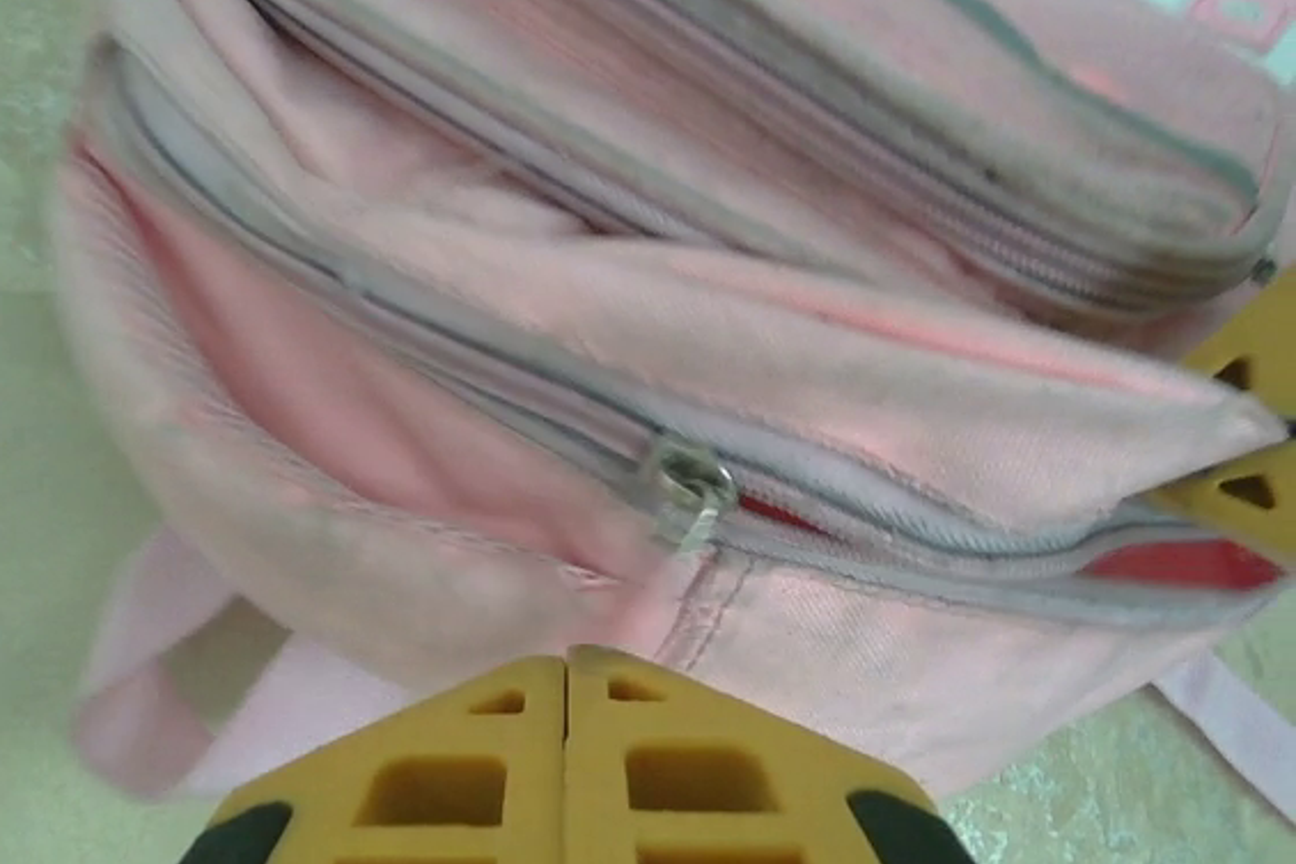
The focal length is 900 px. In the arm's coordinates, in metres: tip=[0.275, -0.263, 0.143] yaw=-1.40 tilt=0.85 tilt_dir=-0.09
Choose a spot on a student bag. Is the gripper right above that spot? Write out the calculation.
Student bag: pixel (746, 347)
Spot straight below the gripper: (401, 692)
Offset right in the picture ≈ 0.024 m
Offset up in the picture ≈ 0.041 m
Picture right, in the arm's axes = (cos(yaw), sin(yaw)) = (cos(-1.40), sin(-1.40)) = (0.170, -0.985)
Picture up, in the arm's axes = (-sin(yaw), cos(yaw)) = (0.985, 0.170)
Move = offset right × picture right + offset up × picture up = 0.024 × (0.170, -0.985) + 0.041 × (0.985, 0.170) = (0.044, -0.017) m
Goal = tip + move = (0.275, -0.263) + (0.044, -0.017) = (0.319, -0.280) m
Distance to move = √(0.044² + (-0.017)²) = 0.047 m
Lined up (within 0.02 m)? 0.047 ≥ 0.02, so no
